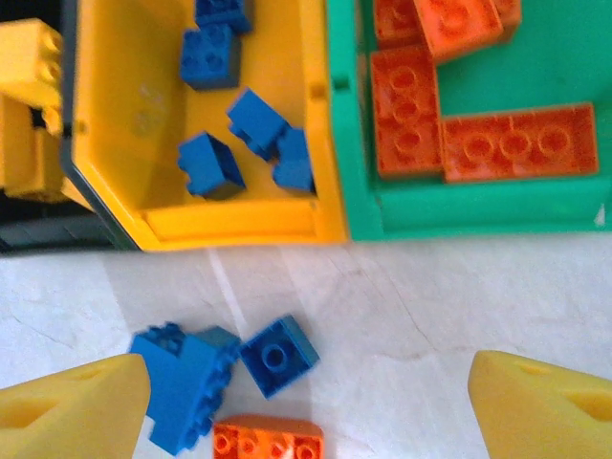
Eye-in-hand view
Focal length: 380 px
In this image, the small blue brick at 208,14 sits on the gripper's left.
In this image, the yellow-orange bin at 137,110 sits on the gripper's left.
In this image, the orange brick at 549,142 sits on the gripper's right.
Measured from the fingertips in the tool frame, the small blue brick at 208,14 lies 0.058 m to the left, 0.090 m up and 0.191 m forward.
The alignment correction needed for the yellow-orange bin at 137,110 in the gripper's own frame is 0.092 m to the left and 0.042 m up.
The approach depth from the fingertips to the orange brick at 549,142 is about 0.105 m.
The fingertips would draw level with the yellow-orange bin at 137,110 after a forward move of 0.143 m.
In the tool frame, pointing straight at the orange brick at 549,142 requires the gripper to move up.
